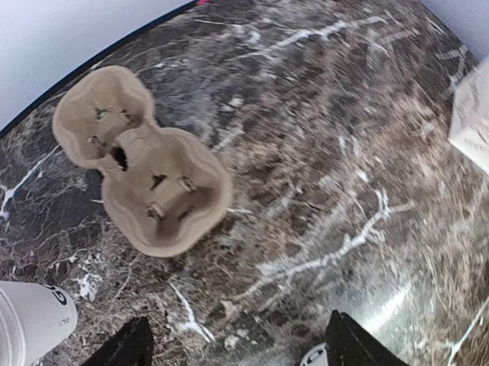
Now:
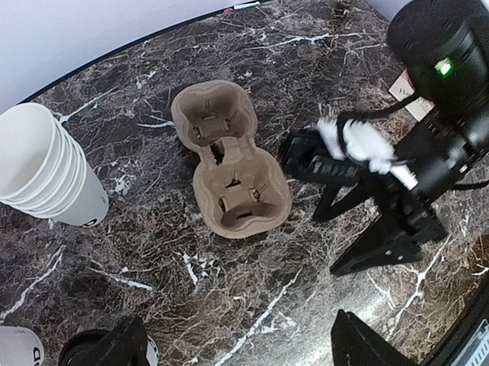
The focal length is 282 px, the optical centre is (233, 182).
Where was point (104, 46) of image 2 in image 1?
[44, 80]
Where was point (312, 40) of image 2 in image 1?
[323, 34]
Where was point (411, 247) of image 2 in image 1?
moved
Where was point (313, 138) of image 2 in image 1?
moved
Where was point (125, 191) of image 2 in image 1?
[92, 295]
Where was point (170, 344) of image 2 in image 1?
out of view
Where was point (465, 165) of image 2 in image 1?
moved
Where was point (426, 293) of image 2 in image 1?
[459, 364]
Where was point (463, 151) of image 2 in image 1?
out of view
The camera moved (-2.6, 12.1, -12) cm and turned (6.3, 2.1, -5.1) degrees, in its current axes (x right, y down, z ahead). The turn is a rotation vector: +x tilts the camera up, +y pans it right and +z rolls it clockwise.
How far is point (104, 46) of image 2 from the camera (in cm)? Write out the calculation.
Same point in image 1: (44, 80)
Lens distortion: too large to triangulate
Depth ≈ 44.1 cm
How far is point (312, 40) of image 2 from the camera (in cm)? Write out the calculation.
Same point in image 1: (323, 34)
Lens distortion: too large to triangulate
Depth ≈ 48.6 cm
